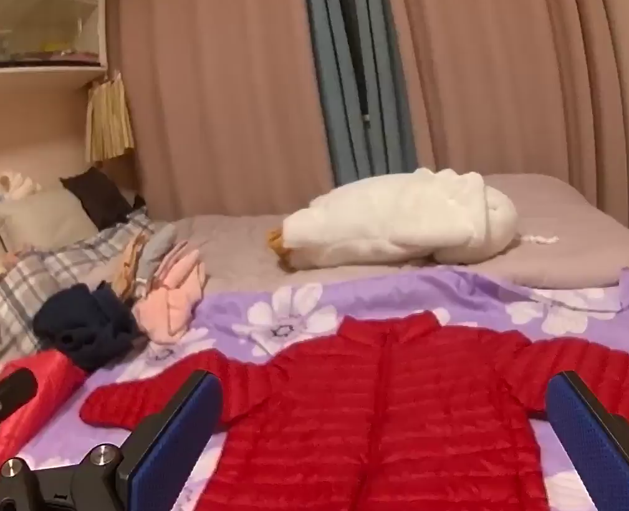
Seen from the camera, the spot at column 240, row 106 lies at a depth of 1.59m.
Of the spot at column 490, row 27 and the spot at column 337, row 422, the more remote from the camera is the spot at column 490, row 27.
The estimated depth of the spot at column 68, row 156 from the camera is 1.60m.
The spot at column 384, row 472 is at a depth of 0.38m.
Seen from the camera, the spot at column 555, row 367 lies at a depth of 0.44m.
